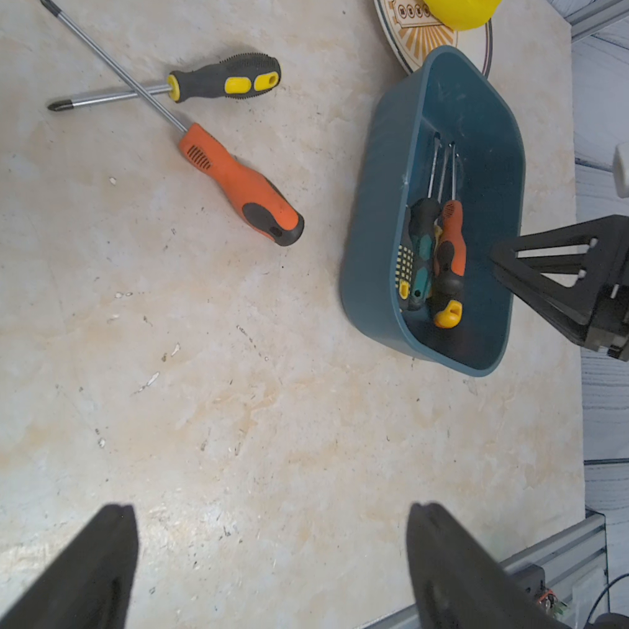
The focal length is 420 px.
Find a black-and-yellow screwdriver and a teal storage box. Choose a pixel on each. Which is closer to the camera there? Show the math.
Black-and-yellow screwdriver: at (248, 74), depth ≈ 28.0 cm
Teal storage box: at (446, 102), depth ≈ 39.9 cm
Compare the depths: 28.0 < 39.9
Closer to the camera: black-and-yellow screwdriver
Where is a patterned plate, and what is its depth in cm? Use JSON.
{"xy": [413, 30], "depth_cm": 41.6}
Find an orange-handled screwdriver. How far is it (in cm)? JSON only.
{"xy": [264, 208], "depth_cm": 27.6}
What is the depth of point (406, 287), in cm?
35.1
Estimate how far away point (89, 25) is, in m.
0.25
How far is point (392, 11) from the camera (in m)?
0.40
